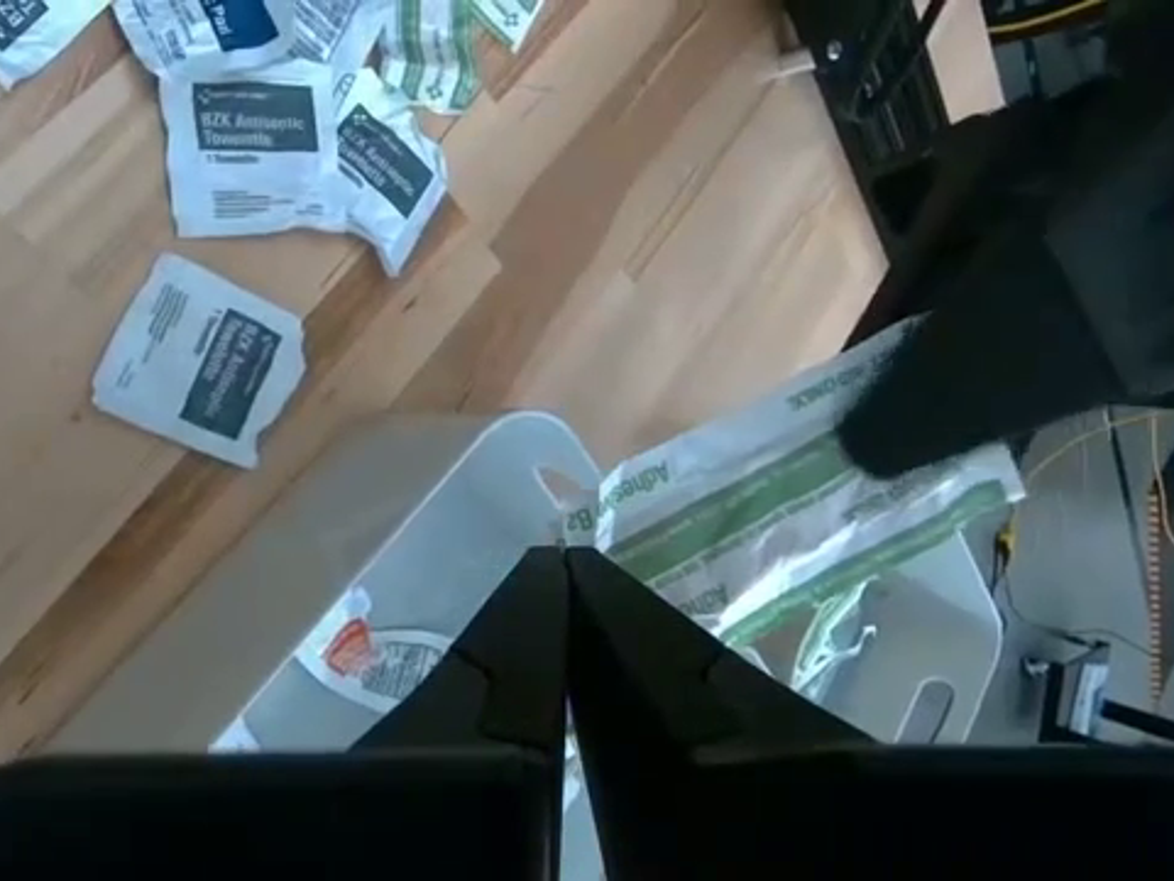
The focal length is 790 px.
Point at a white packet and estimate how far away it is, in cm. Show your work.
Location: (201, 368)
Edge pixels: (121, 323), (283, 404)
Size in pixels = sqrt((283 - 121)**2 + (404 - 323)**2) = 181 px
Physical size ~ 5.3 cm
Distance = focal length * physical size / size in pixels = 790 * 5.3 / 181 = 23.1 cm
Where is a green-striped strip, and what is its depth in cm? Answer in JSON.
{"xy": [984, 498], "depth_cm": 12.5}
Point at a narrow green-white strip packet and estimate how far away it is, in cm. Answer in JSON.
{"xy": [414, 69], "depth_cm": 26.5}
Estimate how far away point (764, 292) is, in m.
0.41
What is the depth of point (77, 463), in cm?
22.3
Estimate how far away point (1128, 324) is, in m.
0.11
